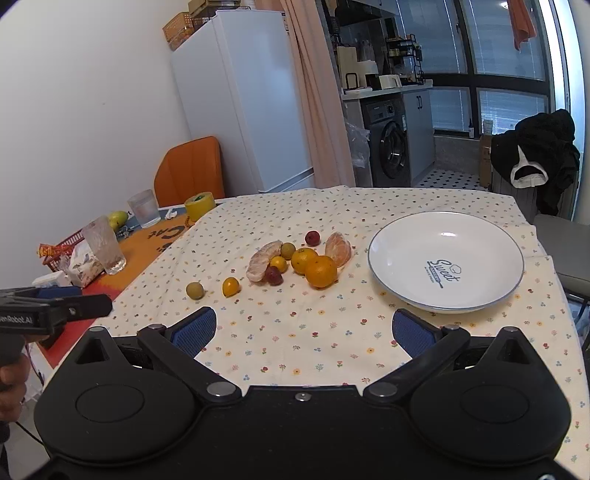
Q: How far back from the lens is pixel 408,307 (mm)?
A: around 297 millimeters
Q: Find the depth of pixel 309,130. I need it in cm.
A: around 126.0 centimeters
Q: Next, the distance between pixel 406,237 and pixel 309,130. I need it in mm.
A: around 1042 millimeters
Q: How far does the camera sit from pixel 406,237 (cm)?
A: around 37.8 centimeters
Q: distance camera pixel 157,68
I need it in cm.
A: around 110.8 centimeters
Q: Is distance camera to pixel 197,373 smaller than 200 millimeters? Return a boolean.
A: true
